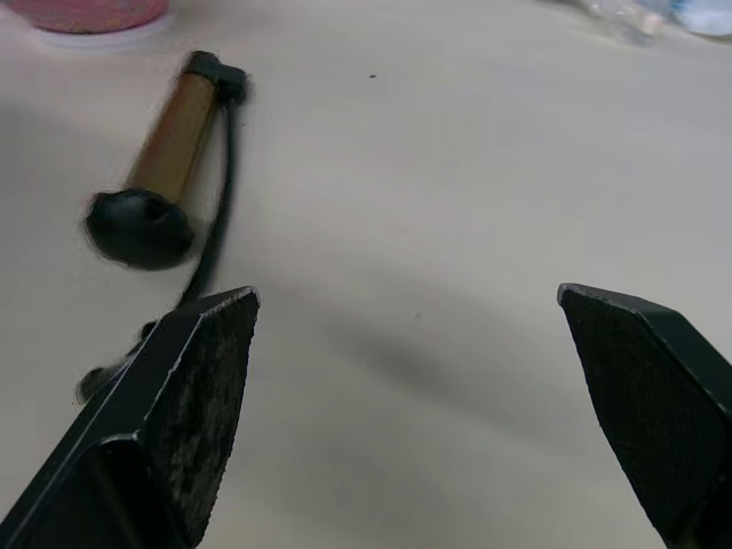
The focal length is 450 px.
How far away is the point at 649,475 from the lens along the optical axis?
2.79 inches

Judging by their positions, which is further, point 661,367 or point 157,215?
point 157,215

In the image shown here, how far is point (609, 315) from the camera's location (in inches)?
3.25

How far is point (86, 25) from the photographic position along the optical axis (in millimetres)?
374

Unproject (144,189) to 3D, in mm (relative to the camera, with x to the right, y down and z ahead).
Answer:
(-109, -39, 217)

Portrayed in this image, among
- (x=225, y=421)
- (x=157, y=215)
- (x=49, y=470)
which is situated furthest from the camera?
(x=157, y=215)

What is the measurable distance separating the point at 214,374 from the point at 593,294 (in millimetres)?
75

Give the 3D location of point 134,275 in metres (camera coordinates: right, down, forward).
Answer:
(-0.123, 0.003, 0.235)

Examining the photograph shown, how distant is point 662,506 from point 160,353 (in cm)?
7.9

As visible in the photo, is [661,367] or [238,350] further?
[238,350]

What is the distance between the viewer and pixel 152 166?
9.25 inches

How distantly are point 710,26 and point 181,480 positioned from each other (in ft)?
2.02

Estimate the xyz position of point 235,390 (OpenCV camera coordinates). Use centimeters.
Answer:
(-2.5, 2.3, 8.6)

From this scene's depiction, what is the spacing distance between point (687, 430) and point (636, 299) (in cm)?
2.8

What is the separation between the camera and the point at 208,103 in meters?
0.29

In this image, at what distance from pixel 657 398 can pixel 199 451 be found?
7.1cm

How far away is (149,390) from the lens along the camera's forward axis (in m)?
0.06

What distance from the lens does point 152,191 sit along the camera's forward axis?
216mm

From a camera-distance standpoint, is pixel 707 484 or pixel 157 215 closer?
pixel 707 484

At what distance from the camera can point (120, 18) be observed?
1.254 feet

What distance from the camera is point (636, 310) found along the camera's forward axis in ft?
0.25

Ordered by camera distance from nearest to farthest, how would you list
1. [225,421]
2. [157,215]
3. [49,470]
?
1. [49,470]
2. [225,421]
3. [157,215]

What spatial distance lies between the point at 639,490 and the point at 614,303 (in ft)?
0.10
